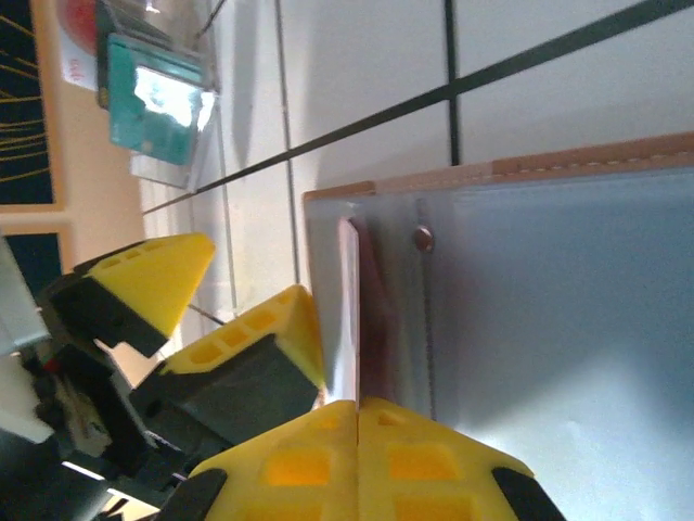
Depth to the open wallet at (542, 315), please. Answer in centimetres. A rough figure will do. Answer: About 8 centimetres.
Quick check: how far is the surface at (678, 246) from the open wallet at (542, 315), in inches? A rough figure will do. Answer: approx 1 inch
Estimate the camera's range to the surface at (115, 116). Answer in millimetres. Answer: Depth: 300 millimetres.
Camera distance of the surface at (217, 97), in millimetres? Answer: It's roughly 270 millimetres from the lens.
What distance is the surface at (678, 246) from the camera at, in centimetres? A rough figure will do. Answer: I'd estimate 6 centimetres.
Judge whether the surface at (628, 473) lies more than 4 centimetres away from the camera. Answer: yes
